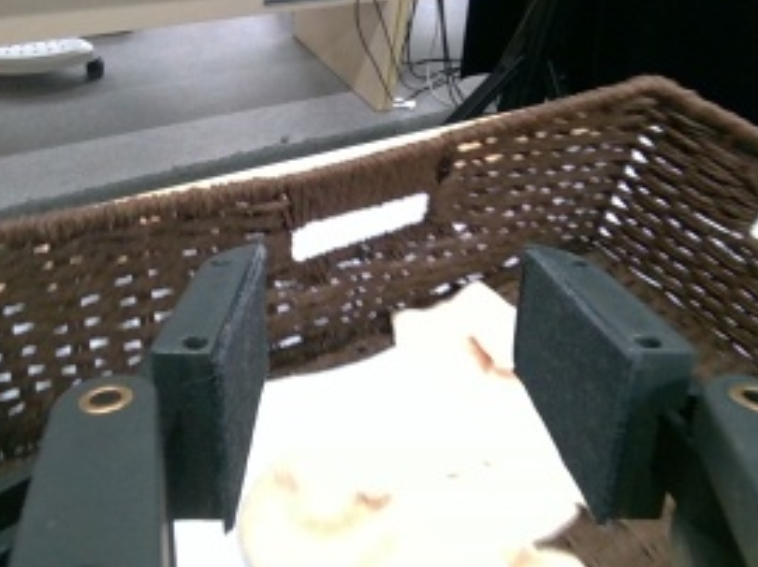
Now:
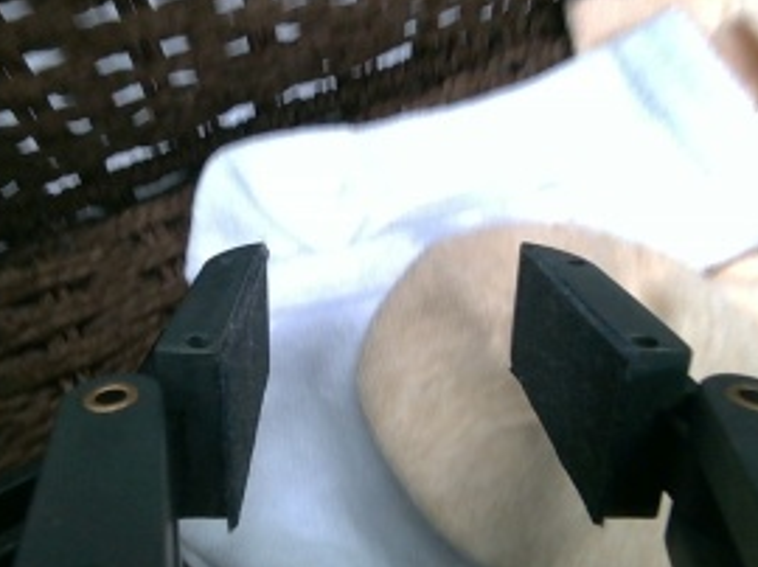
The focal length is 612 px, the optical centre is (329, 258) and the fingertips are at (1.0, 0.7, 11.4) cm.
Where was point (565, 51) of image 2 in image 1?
[391, 342]
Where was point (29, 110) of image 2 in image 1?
[78, 347]
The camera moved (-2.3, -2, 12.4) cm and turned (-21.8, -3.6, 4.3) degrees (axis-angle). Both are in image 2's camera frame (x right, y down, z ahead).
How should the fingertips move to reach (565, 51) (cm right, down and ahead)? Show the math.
Same point in image 1: (391, 342)
Lens distortion: small
Corrected for the turn = (391, 342) rotated by (21.8, 3.6, -4.3) degrees = (430, 99)
Parallax in x = 430 − 565 = -135 px
Pixels from centre = 430 − 329 = 101 px
Depth = (focal length × move right − pixels from centre × move ahead) / parallax = (612 × (-2.3) − 101 × 12.4) / (-135) = (-1407.6 − 1252.4) / (-135) = -2660 / (-135) = 19.7 cm
Right of the camera = (x − centre x) × depth / focal length = (565 − 329) × 19.7 / 612 = 7.6 cm
Down from the camera = (y − centre y) × depth / focal length = (51 − 258) × 19.7 / 612 = -6.7 cm
Offset = (right, down, depth) − fingertips = (7.6, -6.7, 19.7) − (1.0, 0.7, 11.4) = (6.6, -7.4, 8.3) cm
Between the fingers? no
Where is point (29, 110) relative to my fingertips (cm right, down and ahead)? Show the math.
Same point in image 1: (78, 347)
Lens distortion: small
Corrected for the turn = (78, 347) rotated by (21.8, 3.6, -4.3) degrees = (118, 129)
Parallax in x = 118 − 29 = 89 px
Pixels from centre = 118 − 329 = -211 px
Depth = (focal length × move right − pixels from centre × move ahead) / parallax = (612 × (-2.3) − (-211) × 12.4) / 89 = (-1407.6 − (-2616.4)) / 89 = 1208.8 / 89 = 13.6 cm
Right of the camera = (x − centre x) × depth / focal length = (29 − 329) × 13.6 / 612 = -6.7 cm
Down from the camera = (y − centre y) × depth / focal length = (110 − 258) × 13.6 / 612 = -3.3 cm
Offset = (right, down, depth) − fingertips = (-6.7, -3.3, 13.6) − (1.0, 0.7, 11.4) = (-7.7, -4.0, 2.2) cm
Between the fingers? no
